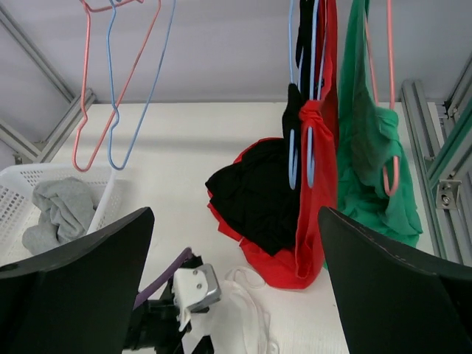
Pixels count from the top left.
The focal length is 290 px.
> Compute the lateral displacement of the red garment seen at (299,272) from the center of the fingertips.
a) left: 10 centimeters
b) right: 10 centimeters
b)
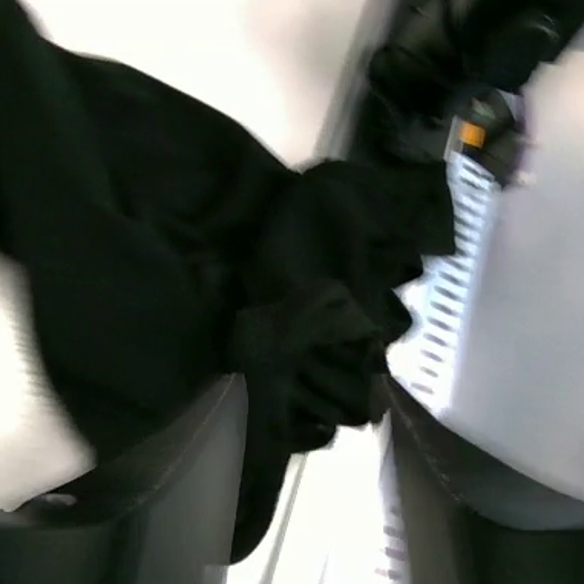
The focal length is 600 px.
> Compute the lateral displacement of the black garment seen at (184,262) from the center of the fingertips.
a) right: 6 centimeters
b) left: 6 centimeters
b)
